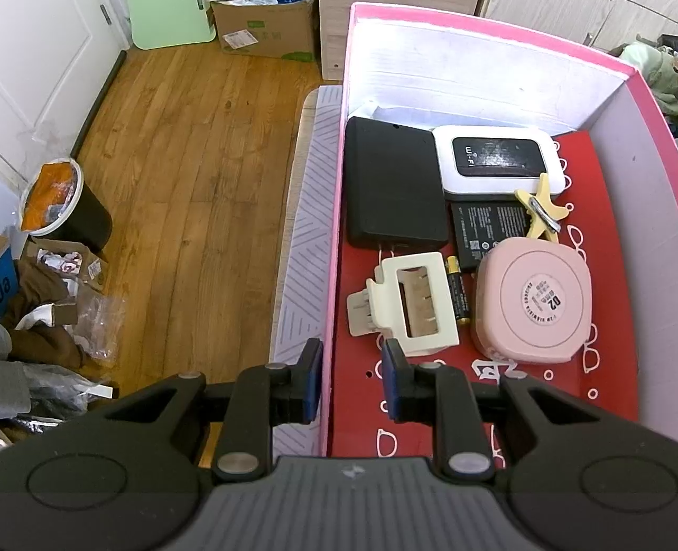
Prompt: Give the pixel coordinates of a black pack.
Response: 393,185

Prompt: Could you tell me how far apart the spot at pixel 532,430 and the spot at pixel 584,117 really are, in inches?
Response: 10.9in

Prompt: What distance separates the spot at pixel 477,153 from the camera, in inches?
Response: 10.0in

